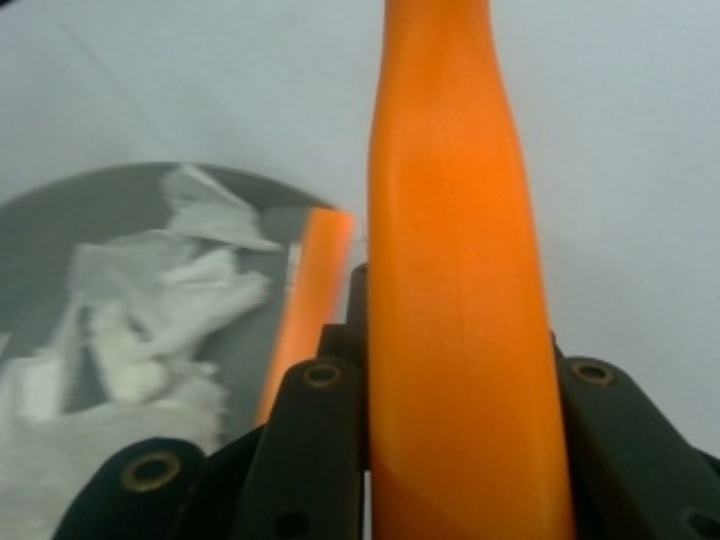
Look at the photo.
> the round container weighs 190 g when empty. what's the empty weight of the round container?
190 g
> What's the distance to the spot at [453, 282] from the camera position? Tell me briefly.
About 7.2 cm from the camera.
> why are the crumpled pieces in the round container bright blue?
they aren't blue, the crumpled pieces are white.
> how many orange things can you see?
there are two orange things in view.
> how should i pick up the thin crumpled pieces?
pinch gently so they don't tear
